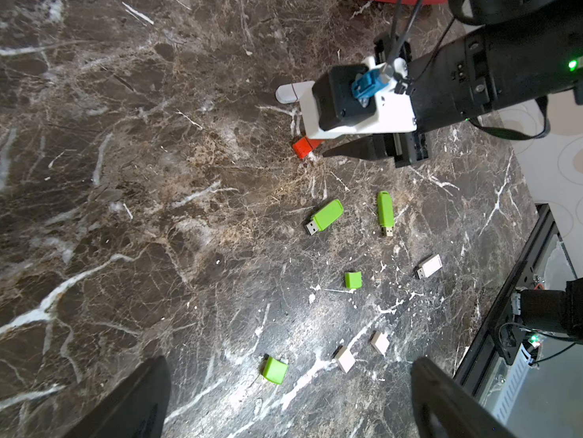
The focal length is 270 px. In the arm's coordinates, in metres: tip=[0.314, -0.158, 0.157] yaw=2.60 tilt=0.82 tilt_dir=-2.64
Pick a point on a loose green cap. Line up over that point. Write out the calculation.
Loose green cap: at (275, 370)
Spot straight below the gripper: (203, 322)
Offset right in the image ≈ 0.065 m
Offset up in the image ≈ -0.042 m
Image right, in the arm's axes = (cos(yaw), sin(yaw)) = (cos(2.60), sin(2.60)) = (-0.857, 0.516)
Image up, in the arm's axes = (-sin(yaw), cos(yaw)) = (-0.516, -0.857)
Move = offset right × image right + offset up × image up = 0.065 × (-0.857, 0.516) + (-0.042) × (-0.516, -0.857) = (-0.034, 0.070) m
Target = tip + move = (0.314, -0.158) + (-0.034, 0.070) = (0.280, -0.088) m
Distance to move = √((-0.034)² + 0.070²) = 0.078 m
Lined up already (within 0.02 m)? 0.078 ≥ 0.02, so no
